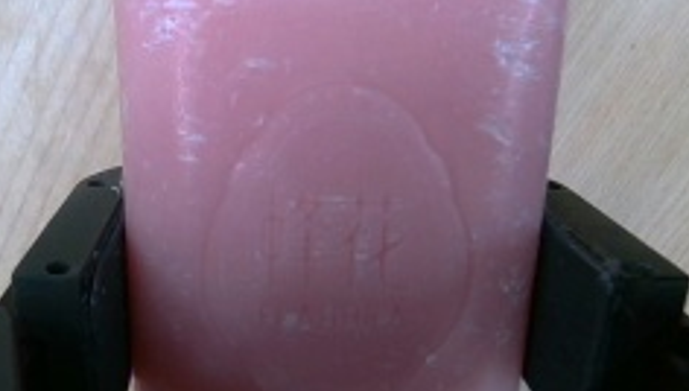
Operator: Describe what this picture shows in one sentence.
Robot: A pink bar that looks like soap, with an oval outline and faint markings pressed into its face, sits between two black gripper jaws above a light wood-grain surface.
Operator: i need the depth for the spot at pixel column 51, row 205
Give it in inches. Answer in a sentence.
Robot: Along the camera's viewing axis, the spot at pixel column 51, row 205 is 5.5 in out.
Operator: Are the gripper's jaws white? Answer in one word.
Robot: No
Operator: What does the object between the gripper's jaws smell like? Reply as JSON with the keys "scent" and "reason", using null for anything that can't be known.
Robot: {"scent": null, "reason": "A photo can't show how something smells."}
